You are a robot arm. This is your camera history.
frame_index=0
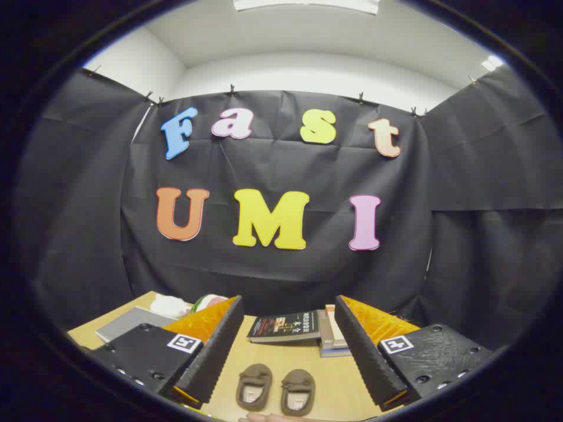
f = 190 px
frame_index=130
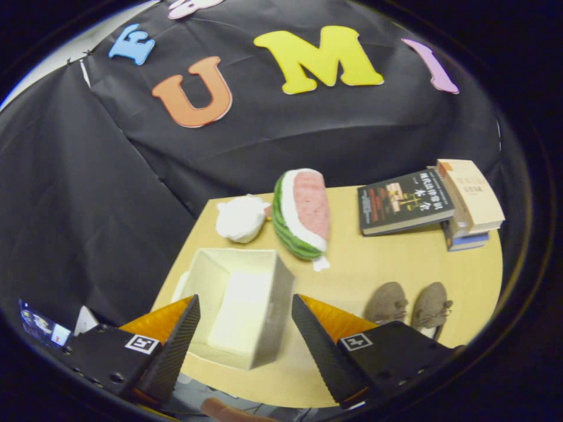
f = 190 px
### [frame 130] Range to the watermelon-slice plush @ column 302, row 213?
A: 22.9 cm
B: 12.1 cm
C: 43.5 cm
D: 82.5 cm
C: 43.5 cm

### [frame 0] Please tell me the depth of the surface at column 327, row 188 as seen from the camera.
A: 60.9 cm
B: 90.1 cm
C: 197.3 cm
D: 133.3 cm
B: 90.1 cm

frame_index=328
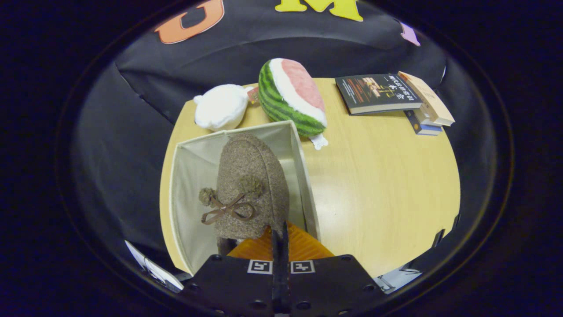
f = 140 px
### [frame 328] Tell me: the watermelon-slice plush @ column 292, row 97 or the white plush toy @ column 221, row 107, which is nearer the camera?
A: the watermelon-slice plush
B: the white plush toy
A: the watermelon-slice plush

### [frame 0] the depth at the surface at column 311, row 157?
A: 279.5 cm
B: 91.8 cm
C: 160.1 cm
B: 91.8 cm

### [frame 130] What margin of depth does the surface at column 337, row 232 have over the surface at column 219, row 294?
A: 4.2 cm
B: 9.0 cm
B: 9.0 cm

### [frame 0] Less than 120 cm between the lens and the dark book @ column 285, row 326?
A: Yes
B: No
A: Yes

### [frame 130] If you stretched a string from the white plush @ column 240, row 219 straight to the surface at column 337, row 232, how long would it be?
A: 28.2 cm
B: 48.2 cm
A: 28.2 cm

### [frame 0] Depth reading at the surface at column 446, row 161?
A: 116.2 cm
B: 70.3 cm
B: 70.3 cm

